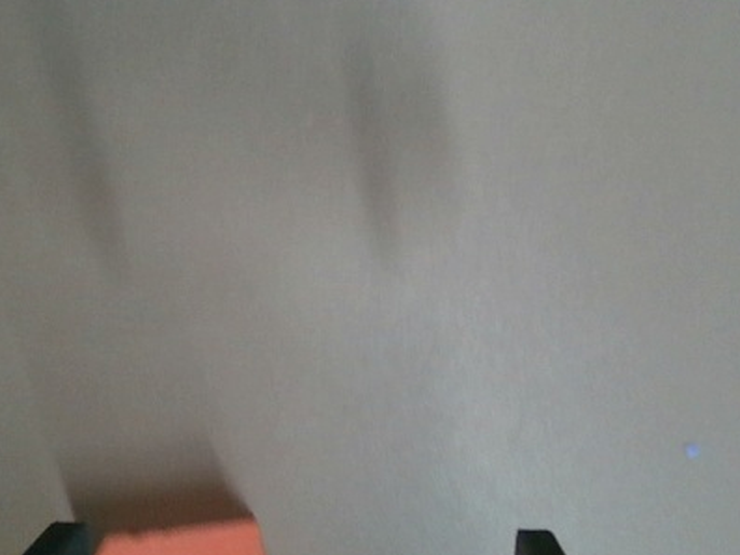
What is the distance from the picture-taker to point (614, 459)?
0.279 m

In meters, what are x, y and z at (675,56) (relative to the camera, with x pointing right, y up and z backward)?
(0.101, 0.073, -0.243)

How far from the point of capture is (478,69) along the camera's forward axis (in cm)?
24.2

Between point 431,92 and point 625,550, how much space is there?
0.195 metres

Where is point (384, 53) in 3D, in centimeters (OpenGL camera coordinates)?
(0.5, 7.4, -24.0)

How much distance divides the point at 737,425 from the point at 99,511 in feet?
0.819

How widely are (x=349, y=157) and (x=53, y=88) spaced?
10.2cm

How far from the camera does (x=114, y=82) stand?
24.0 centimetres

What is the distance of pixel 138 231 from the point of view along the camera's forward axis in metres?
0.253

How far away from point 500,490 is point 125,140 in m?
0.190

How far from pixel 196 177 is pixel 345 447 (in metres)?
0.115

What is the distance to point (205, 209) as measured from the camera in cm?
25.1

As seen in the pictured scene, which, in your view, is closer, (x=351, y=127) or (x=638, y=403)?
(x=351, y=127)

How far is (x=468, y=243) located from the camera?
257mm

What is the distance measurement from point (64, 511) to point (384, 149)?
189 mm

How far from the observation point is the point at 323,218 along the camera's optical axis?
0.831 feet

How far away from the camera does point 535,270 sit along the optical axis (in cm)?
26.0

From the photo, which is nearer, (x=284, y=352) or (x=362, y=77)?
(x=362, y=77)

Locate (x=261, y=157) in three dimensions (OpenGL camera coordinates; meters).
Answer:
(-0.037, 0.041, -0.248)

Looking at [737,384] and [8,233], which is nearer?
[8,233]

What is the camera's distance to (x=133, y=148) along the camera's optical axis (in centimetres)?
24.6
